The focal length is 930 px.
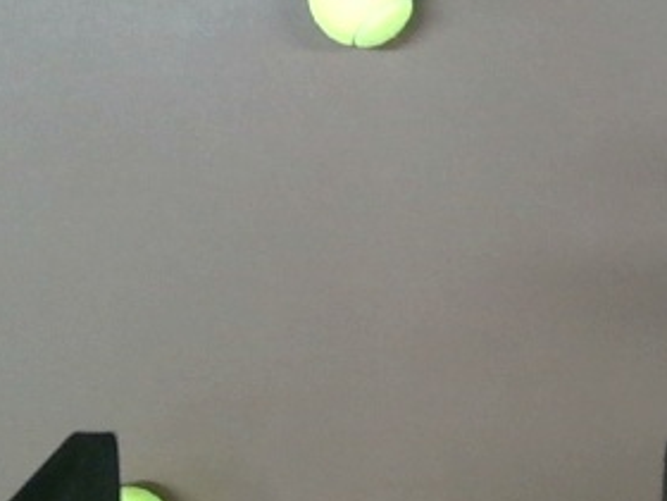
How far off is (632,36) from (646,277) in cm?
17.1

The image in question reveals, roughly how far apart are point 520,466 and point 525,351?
0.285 feet

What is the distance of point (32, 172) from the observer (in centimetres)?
68.7

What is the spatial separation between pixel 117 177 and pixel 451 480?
0.327 m

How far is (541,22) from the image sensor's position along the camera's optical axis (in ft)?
2.016

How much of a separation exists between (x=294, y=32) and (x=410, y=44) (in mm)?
82

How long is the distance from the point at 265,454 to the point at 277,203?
0.614ft

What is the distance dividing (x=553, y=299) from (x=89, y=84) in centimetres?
36.3

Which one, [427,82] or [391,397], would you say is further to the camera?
[391,397]

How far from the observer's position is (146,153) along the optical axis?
67.3 cm

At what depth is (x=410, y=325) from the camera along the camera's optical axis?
675 millimetres

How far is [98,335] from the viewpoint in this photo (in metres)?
0.708

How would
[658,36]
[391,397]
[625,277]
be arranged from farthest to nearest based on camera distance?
[391,397], [625,277], [658,36]

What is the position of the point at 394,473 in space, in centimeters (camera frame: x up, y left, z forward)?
(-16.2, -4.7, 70.2)

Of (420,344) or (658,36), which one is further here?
(420,344)

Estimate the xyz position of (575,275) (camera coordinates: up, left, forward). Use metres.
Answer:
(-0.018, -0.173, 0.650)

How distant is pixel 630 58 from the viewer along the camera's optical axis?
61.1 centimetres

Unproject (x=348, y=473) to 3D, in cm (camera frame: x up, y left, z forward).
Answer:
(-16.2, -1.4, 70.6)

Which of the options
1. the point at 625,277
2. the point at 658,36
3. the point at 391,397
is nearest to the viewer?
the point at 658,36

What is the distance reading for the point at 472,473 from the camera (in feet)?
2.275

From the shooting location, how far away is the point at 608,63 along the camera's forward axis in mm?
614

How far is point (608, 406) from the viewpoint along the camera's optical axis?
2.192ft

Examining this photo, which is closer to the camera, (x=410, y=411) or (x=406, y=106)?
(x=406, y=106)
